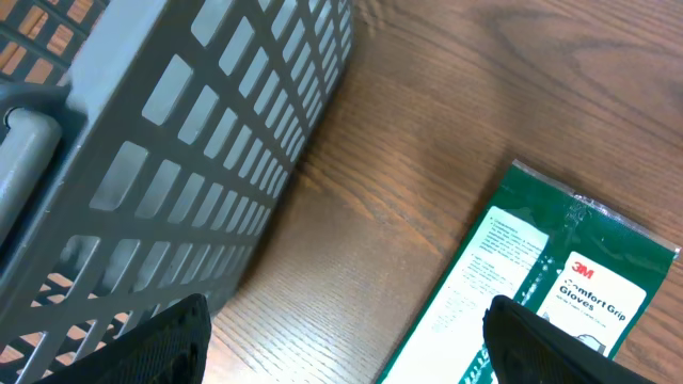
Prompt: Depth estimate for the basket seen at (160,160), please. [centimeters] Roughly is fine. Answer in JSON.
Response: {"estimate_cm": 14}

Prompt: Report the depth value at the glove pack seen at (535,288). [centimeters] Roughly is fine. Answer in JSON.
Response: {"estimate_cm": 28}

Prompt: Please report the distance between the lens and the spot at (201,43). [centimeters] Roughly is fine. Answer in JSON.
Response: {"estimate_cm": 14}

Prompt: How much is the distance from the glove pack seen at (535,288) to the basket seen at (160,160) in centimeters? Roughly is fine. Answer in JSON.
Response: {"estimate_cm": 28}

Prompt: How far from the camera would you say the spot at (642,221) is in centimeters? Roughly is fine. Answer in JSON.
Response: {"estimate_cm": 31}

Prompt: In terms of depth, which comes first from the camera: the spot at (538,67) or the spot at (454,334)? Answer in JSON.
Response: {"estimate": "spot at (454,334)"}

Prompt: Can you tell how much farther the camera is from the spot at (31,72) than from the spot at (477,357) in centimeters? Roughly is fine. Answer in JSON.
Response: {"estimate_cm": 13}

